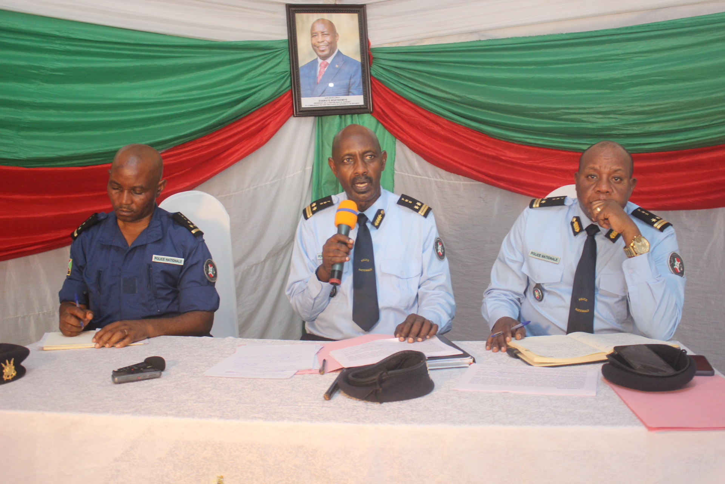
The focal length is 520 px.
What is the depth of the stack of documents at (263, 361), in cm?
161.7
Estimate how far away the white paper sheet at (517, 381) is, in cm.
142.0
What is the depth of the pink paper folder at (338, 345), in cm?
175.7
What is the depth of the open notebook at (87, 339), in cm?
185.2
